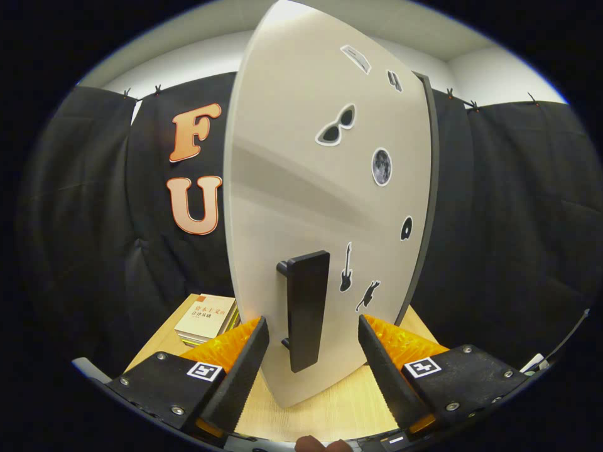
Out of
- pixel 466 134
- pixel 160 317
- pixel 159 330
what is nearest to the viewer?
pixel 159 330

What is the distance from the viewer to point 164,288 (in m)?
0.882

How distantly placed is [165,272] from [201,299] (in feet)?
1.268

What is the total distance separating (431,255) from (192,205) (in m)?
1.139

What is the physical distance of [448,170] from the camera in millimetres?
763

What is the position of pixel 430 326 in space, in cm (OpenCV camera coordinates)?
(78.7, 69.9, 93.2)

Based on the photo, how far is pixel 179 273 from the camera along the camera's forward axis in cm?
91.2

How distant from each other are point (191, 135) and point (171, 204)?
14.85 inches

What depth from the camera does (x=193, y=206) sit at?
0.815 meters

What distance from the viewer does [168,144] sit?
2.507ft

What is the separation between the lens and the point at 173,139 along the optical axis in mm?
761

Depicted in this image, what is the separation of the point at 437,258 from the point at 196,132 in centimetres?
133.5

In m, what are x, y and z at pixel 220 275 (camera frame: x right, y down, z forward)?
(-0.384, 0.265, 0.888)

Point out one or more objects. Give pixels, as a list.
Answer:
- pale shoe cabinet door [292,188]
- wooden table [336,408]
- dark handle [304,307]

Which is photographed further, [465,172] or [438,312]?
[438,312]

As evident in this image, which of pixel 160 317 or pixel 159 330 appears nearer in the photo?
pixel 159 330

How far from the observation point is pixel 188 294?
3.061ft

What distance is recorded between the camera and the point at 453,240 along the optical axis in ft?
2.698
